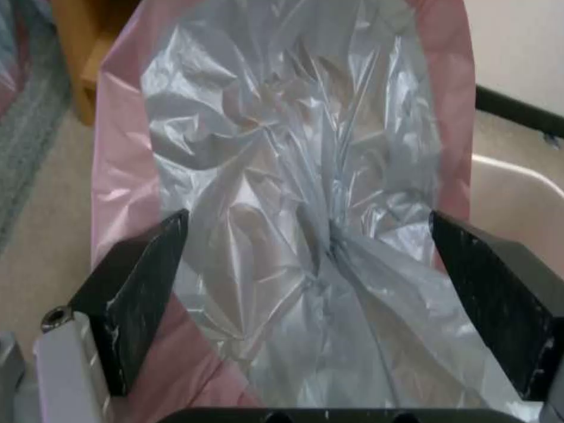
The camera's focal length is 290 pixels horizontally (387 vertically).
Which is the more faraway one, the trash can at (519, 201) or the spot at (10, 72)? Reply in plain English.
Comparing the spot at (10, 72) and the trash can at (519, 201), the more distant object is the spot at (10, 72).

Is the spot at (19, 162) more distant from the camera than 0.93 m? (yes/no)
no

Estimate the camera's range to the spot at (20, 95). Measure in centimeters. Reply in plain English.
From the viewpoint of this photo, the spot at (20, 95) is 45.3 cm away.

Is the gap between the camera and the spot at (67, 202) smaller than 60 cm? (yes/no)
yes

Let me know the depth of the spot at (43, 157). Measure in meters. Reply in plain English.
From the viewpoint of this photo, the spot at (43, 157) is 0.422 m away.

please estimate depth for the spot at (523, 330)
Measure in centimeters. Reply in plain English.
The range from the camera to the spot at (523, 330) is 7.6 cm.

